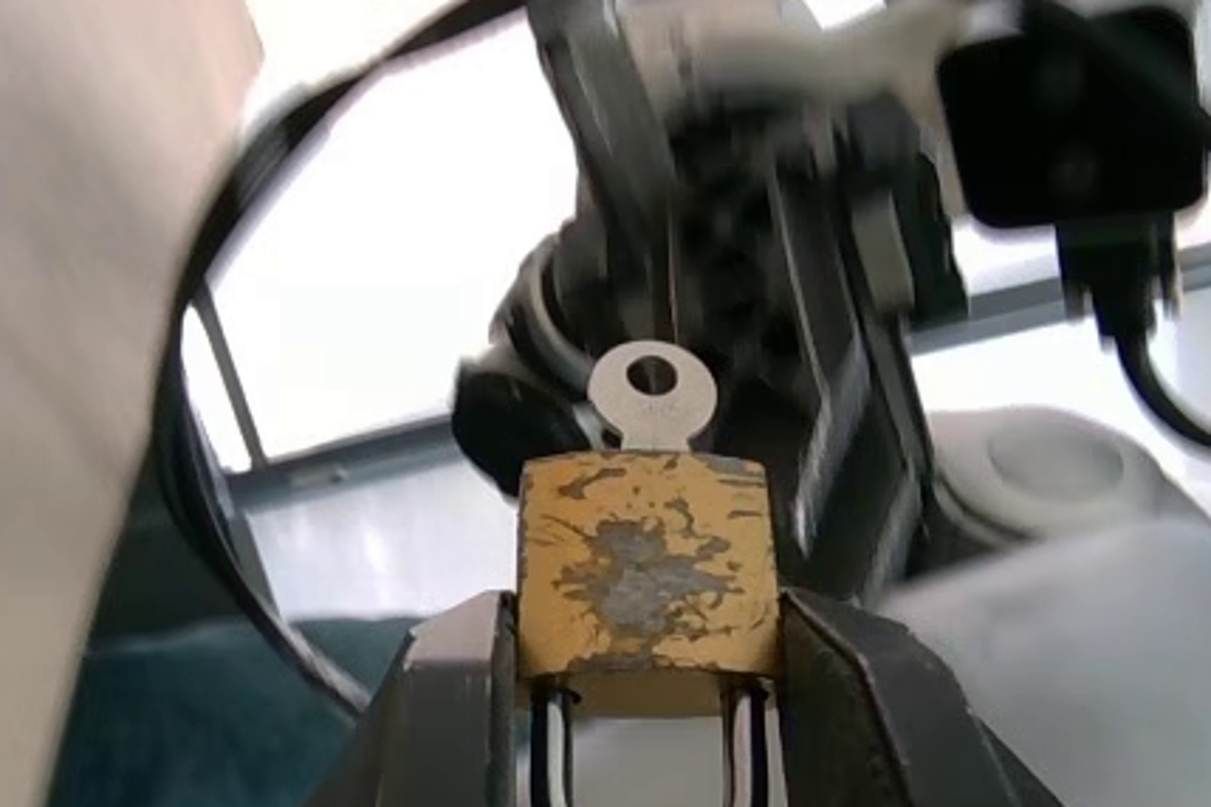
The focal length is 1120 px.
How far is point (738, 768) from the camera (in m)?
0.091
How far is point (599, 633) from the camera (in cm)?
9.6
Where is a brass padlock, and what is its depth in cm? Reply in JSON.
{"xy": [647, 548], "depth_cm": 10.2}
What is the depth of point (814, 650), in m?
0.089
